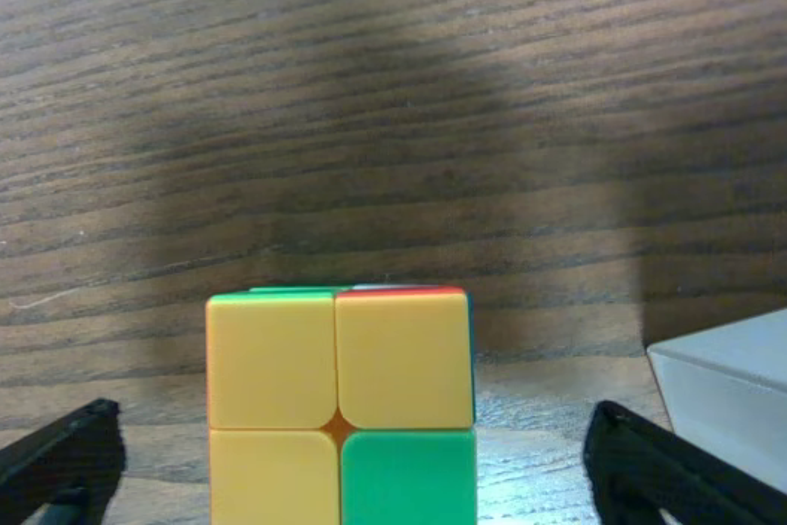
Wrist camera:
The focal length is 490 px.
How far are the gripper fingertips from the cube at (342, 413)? 0.010 m
